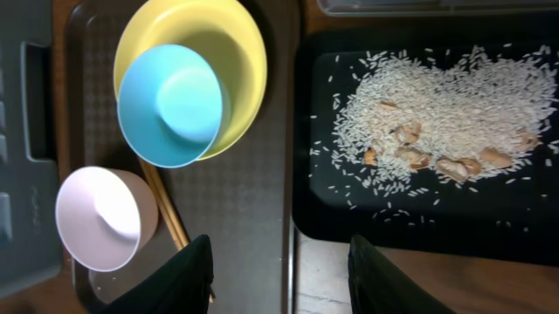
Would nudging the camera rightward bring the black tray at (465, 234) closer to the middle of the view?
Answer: yes
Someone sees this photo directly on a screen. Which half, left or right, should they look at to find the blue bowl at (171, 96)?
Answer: left
